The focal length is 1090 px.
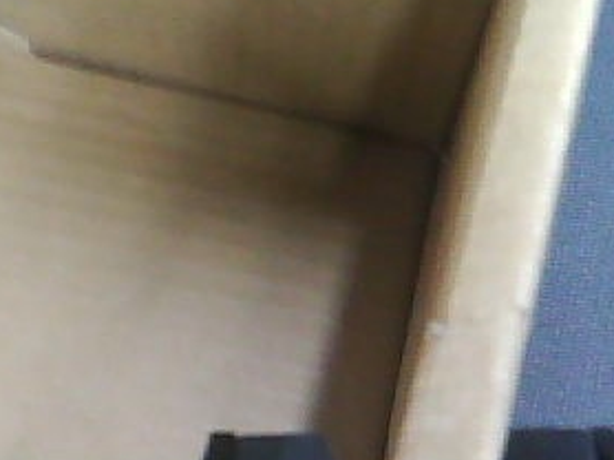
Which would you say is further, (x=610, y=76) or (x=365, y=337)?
(x=610, y=76)

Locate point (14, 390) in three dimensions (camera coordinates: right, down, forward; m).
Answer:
(-0.076, 0.042, 0.295)

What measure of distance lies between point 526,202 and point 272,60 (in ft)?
0.702

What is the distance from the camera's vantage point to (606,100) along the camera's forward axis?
38.1cm

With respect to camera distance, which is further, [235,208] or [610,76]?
[610,76]

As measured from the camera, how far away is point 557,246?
368 millimetres

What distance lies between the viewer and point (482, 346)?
0.316 ft

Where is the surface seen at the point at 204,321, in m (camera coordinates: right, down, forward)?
(-0.027, 0.025, 0.298)

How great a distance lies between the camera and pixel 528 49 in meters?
0.108

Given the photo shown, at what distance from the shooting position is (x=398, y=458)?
0.093 meters

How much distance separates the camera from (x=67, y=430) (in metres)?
0.290

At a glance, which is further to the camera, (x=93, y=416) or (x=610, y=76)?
(x=610, y=76)

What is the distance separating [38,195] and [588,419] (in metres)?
0.185

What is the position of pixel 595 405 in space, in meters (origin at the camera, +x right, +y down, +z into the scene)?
(0.095, 0.058, 0.354)

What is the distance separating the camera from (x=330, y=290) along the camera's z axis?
0.296m

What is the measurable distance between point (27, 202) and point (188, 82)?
0.059 metres

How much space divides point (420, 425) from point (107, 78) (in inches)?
10.08

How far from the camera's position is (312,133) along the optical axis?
32.9cm

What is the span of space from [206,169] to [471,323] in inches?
8.92

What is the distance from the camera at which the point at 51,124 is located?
319mm
